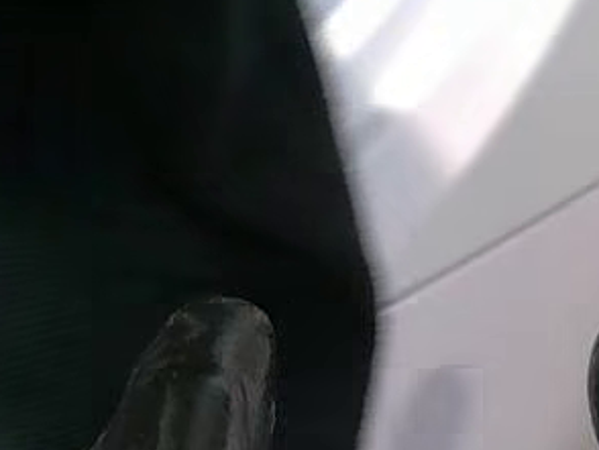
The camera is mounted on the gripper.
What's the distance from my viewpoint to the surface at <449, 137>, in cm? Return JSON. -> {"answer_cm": 18.1}
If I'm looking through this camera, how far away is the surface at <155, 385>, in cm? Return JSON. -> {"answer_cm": 7.5}
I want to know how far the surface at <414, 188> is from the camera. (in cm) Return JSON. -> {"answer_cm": 17.7}
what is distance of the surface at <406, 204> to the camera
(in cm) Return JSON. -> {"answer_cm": 17.5}
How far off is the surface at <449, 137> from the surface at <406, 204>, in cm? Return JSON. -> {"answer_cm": 1.9}
